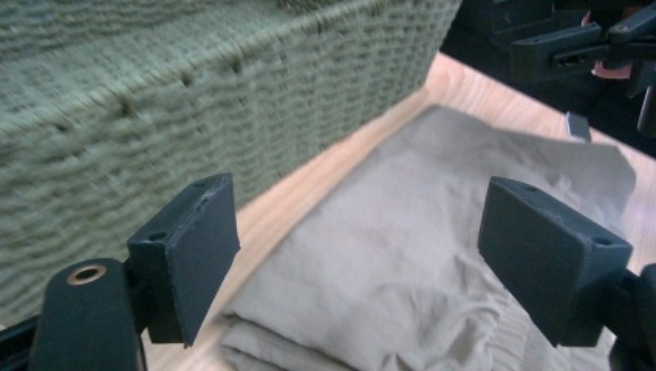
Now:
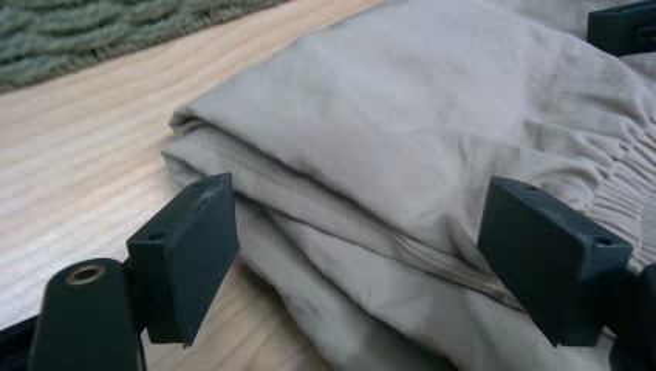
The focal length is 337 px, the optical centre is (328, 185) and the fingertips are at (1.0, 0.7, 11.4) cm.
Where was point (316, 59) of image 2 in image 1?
[307, 254]
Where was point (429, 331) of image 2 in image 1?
out of view
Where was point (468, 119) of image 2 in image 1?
[414, 267]
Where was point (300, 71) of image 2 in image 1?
[299, 268]
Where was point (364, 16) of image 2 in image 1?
[333, 200]
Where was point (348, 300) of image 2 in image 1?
out of view
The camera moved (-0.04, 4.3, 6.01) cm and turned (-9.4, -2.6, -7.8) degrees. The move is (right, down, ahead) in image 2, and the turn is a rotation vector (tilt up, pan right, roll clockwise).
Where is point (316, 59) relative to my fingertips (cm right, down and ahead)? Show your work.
Match in image 1: (307, 254)
Lens distortion: small
Corrected for the turn = (307, 254) rotated by (9.4, 2.6, 7.8) degrees = (317, 195)
Parallax in y = 195 − 59 = 136 px
Pixels from centre = 195 − 185 = 10 px
Depth = (focal length × move down − pixels from centre × move ahead) / parallax = (337 × 4.3 − 10 × 6.01) / 136 = (1449.1 − 60.1) / 136 = 1389 / 136 = 10.2 cm
Right of the camera = (x − centre x) × depth / focal length = (316 − 328) × 10.2 / 337 = -0.4 cm
Down from the camera = (y − centre y) × depth / focal length = (59 − 185) × 10.2 / 337 = -3.8 cm
From the fingertips = (right, down, depth) − fingertips = (-0.4, -3.8, 10.2) − (1.0, 0.7, 11.4) = (-1.4, -4.5, -1.2) cm
Would closing now pinch that exact spot? no
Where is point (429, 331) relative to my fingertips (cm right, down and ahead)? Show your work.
Match in image 1: out of view, so can't triangulate
Depth by eye ≈ 8.3 cm
Right of the camera = (x − centre x) × depth / focal length = (429 − 328) × 8.3 / 337 = 2.5 cm
Down from the camera = (y − centre y) × depth / focal length = (331 − 185) × 8.3 / 337 = 3.6 cm
From the fingertips = (right, down, depth) − fingertips = (2.5, 3.6, 8.3) − (1.0, 0.7, 11.4) = (1.5, 2.9, -3.1) cm
Would closing now pinch that exact spot? no
